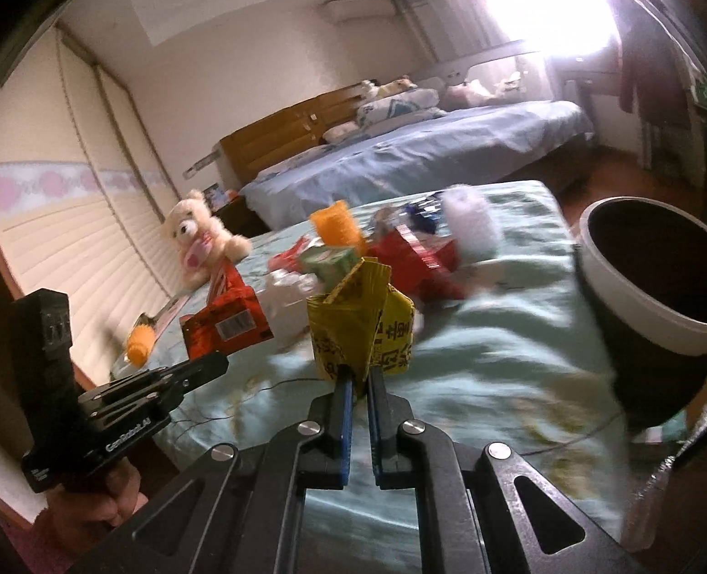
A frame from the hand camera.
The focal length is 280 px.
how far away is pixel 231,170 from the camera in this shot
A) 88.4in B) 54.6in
A)

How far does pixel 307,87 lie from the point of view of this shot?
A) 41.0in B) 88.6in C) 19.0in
B)

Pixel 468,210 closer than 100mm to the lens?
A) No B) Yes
A)

